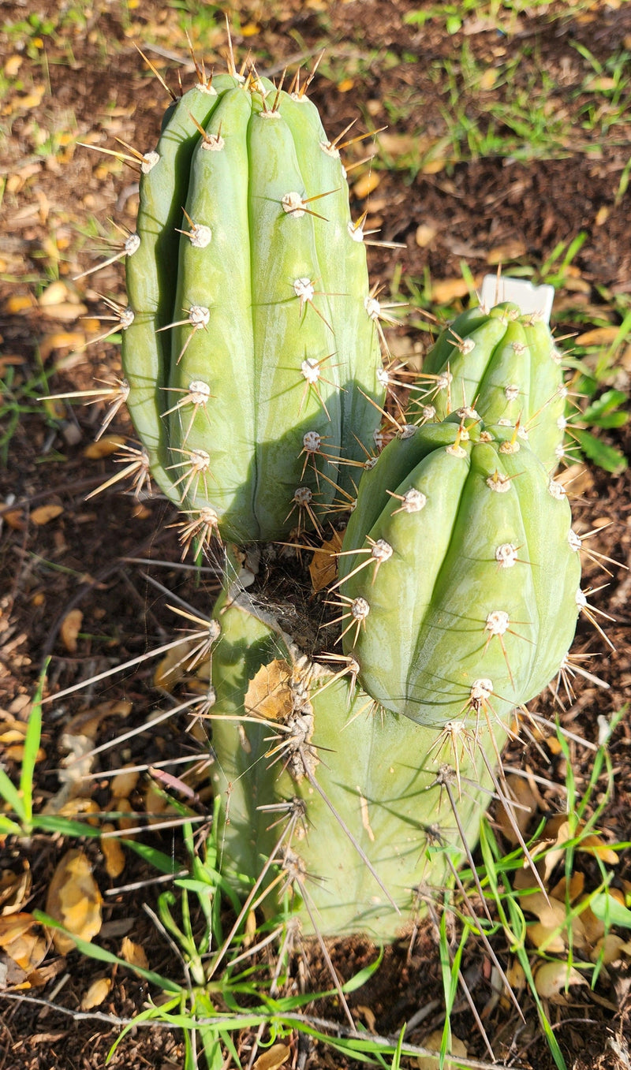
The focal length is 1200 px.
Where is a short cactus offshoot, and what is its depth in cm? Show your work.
Pixel: (498, 375)
Edge pixels: (436, 339), (562, 414)
Span in pixels = √((562 − 436)² + (414 − 339)²) = 147 px
Physical span ≈ 5.1 cm
Depth = focal length × physical span / span in pixels = 1200 × 5.1 / 147 = 41.6 cm
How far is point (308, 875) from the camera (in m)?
0.42
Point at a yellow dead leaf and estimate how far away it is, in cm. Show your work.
Pixel: (74, 900)
Edge pixels: (71, 950), (74, 850)
Span in pixels = √((74 − 71)² + (950 − 850)²) = 100 px
Physical span ≈ 4.0 cm
Depth = focal length × physical span / span in pixels = 1200 × 4.0 / 100 = 48.0 cm
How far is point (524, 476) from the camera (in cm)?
33.0
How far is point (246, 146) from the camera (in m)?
0.35
